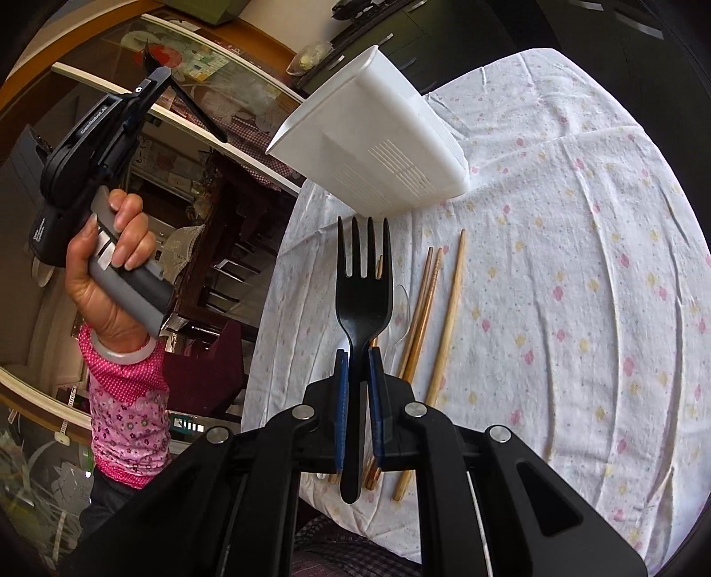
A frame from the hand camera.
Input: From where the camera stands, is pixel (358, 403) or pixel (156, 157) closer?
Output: pixel (358, 403)
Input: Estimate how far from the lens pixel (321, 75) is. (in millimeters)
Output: 1343
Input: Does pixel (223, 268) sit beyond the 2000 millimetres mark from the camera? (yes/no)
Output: Yes.
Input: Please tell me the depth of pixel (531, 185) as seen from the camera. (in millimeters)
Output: 189
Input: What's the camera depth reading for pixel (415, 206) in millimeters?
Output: 276
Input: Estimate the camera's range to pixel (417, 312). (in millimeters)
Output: 234
